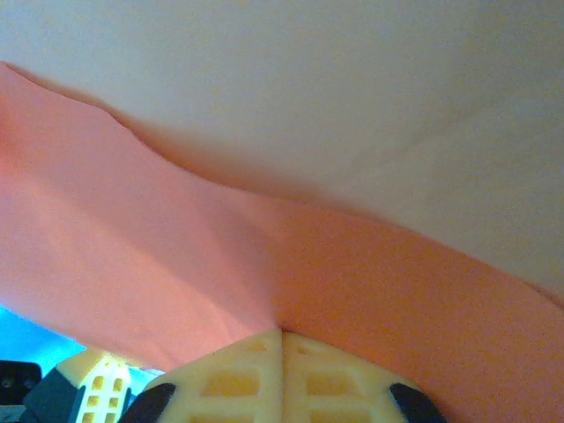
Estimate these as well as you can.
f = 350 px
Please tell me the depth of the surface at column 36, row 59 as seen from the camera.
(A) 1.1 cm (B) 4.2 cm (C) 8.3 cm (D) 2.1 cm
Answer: (C) 8.3 cm
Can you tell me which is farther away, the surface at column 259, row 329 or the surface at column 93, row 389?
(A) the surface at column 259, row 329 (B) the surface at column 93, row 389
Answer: (B) the surface at column 93, row 389
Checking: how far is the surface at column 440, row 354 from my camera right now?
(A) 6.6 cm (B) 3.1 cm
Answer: (A) 6.6 cm
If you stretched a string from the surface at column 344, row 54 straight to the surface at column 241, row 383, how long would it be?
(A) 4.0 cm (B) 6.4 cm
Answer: (B) 6.4 cm
